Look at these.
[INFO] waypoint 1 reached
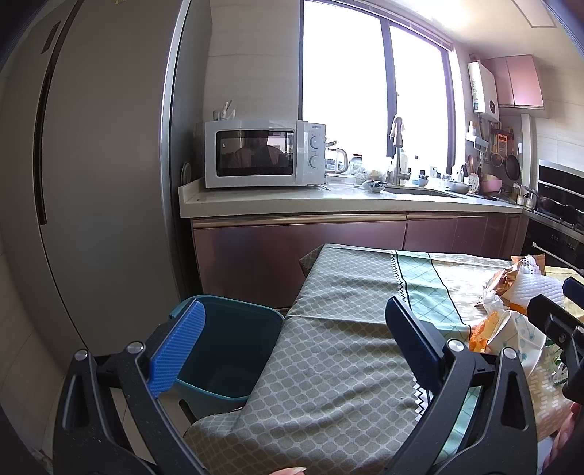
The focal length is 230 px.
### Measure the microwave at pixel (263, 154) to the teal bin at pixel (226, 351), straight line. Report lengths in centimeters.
65.7

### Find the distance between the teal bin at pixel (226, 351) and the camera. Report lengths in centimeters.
42.7

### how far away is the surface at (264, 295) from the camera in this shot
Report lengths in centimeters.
74.3

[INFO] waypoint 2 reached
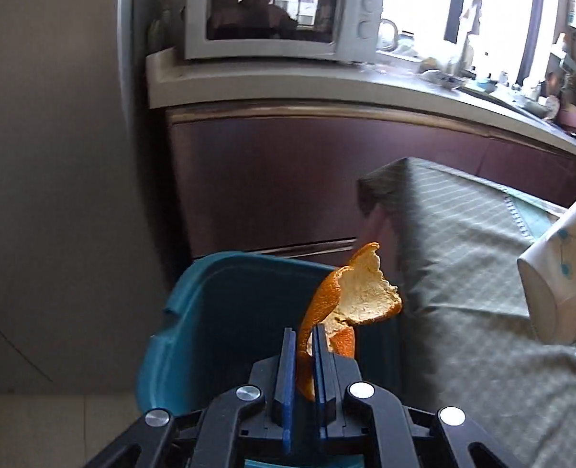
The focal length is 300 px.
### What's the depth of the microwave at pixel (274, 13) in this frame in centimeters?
52.4

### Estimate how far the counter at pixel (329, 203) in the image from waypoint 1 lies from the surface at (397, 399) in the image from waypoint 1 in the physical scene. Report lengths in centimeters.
59.4

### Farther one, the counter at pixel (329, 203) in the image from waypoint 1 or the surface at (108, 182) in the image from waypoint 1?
counter at pixel (329, 203) in the image from waypoint 1

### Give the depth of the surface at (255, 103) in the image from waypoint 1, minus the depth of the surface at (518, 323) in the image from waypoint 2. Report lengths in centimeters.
85.6

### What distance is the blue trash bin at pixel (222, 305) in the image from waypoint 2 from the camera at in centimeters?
32.7

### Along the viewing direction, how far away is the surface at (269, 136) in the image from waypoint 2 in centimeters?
51.1

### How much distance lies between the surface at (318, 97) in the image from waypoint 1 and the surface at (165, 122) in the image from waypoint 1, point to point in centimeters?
105.9

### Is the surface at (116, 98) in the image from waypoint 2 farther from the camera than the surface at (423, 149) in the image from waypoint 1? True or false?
false

